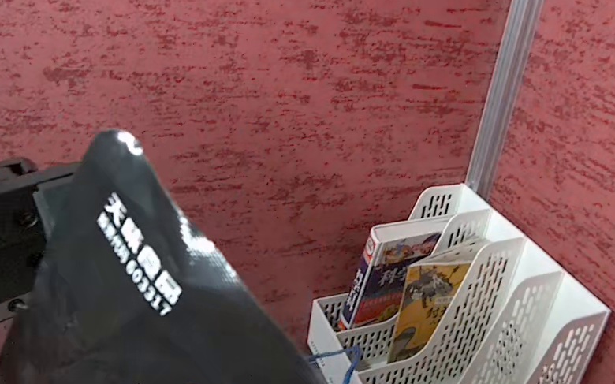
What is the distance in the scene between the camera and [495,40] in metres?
0.78

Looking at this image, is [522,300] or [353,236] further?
[353,236]

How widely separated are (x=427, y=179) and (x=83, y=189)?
78.0 centimetres

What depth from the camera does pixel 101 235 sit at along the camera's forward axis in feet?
0.40

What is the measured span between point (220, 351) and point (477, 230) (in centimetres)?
78.4

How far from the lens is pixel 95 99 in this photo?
633 millimetres

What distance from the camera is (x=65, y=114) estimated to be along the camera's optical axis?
24.87 inches

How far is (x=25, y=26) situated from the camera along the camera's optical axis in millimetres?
579

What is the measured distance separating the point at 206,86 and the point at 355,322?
422 millimetres

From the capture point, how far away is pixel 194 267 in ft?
0.35

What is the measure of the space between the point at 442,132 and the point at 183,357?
768mm

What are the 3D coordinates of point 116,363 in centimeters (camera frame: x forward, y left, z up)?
(12.3, 4.2, -3.5)

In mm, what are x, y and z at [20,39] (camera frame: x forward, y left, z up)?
(584, 291, 146)

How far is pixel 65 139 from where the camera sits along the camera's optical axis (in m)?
0.64

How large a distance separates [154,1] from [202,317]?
22.14 inches

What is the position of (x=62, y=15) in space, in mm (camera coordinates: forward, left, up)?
(586, 251, 172)

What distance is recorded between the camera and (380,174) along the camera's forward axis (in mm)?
823

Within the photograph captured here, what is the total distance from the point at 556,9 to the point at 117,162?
762 millimetres

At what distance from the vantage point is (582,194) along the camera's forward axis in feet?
2.31
